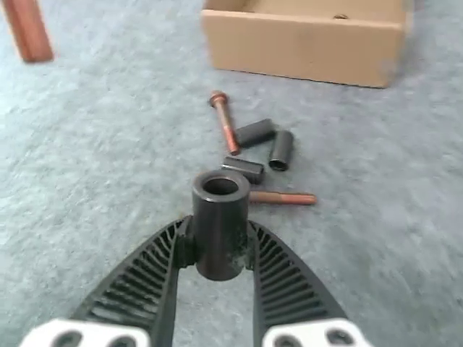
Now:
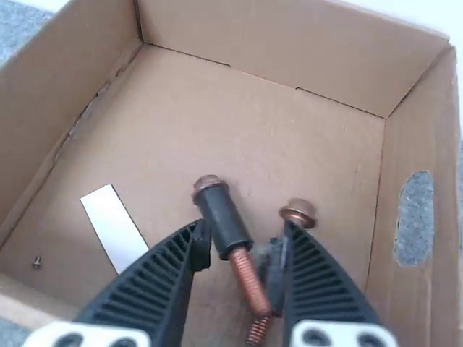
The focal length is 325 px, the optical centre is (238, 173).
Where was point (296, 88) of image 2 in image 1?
out of view
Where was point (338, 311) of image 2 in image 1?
on the gripper
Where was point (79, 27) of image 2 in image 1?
out of view
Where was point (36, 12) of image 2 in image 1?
out of view
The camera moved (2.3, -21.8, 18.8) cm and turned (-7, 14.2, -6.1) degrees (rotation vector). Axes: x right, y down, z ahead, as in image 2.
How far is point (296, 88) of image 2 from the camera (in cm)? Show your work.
In image 1: out of view, so can't triangulate
Depth: about 23.0 cm
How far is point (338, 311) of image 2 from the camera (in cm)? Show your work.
In image 1: it moves with the camera, so can't triangulate
Depth: about 8.3 cm
